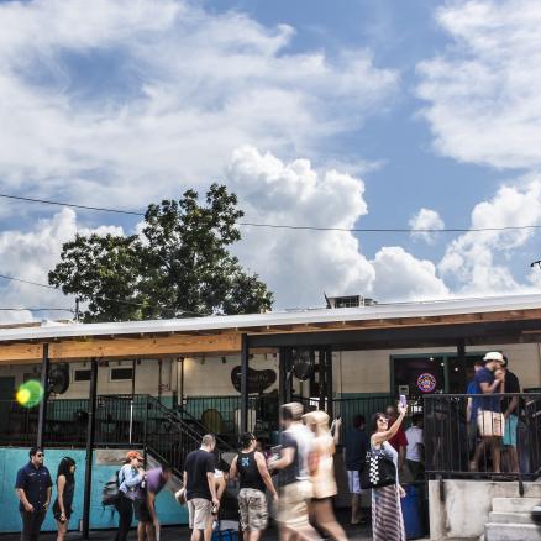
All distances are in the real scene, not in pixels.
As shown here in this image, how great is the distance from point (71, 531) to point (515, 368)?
926 centimetres

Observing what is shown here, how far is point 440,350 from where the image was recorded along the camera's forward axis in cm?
1843

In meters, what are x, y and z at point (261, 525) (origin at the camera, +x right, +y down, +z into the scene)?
(-0.11, 3.04, 10.42)

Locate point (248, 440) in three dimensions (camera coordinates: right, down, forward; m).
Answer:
(-0.27, 2.13, 10.88)

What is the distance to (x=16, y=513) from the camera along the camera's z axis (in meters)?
17.6

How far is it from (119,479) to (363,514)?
473 centimetres

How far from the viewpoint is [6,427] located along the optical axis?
2308 centimetres

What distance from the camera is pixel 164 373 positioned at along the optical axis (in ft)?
69.6

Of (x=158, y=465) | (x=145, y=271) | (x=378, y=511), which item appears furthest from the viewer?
(x=145, y=271)

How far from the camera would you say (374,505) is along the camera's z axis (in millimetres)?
10216

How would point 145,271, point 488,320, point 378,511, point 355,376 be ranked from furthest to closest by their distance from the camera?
point 145,271 > point 355,376 > point 488,320 > point 378,511

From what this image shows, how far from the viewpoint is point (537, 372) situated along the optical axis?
1732 cm

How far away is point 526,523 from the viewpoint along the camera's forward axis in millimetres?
9796

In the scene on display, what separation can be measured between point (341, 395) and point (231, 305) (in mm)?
20082

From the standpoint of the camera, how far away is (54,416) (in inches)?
871

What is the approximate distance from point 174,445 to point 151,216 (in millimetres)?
23689

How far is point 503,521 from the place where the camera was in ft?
32.7

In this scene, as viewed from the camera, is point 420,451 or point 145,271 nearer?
point 420,451

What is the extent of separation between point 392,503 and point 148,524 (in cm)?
422

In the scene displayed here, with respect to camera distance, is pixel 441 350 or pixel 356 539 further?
pixel 441 350

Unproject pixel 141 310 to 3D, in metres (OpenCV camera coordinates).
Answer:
(-5.51, 1.72, 36.67)

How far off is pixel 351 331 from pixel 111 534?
618 centimetres
